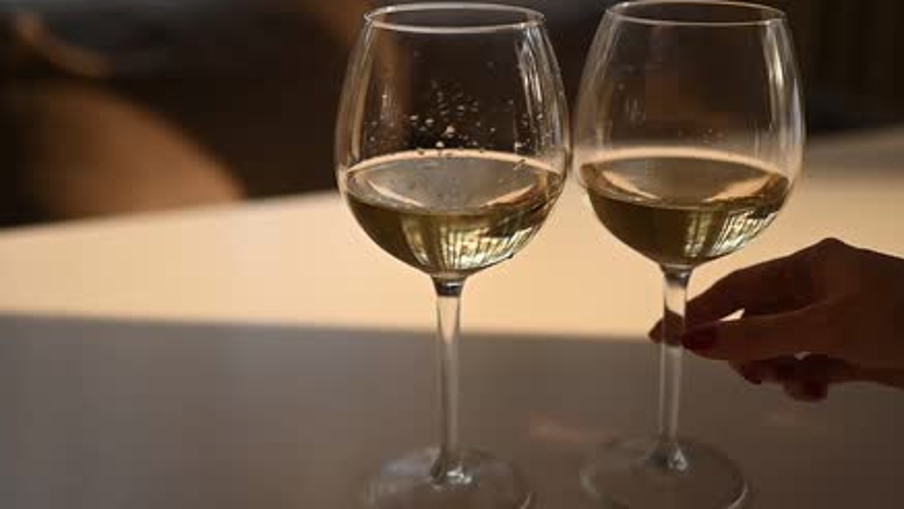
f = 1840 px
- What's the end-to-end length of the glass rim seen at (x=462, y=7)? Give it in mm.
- 72 mm
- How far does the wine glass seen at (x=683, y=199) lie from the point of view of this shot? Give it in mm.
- 757 mm
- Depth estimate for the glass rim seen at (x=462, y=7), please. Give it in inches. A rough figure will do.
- 30 in
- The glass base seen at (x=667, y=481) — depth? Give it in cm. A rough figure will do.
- 77 cm
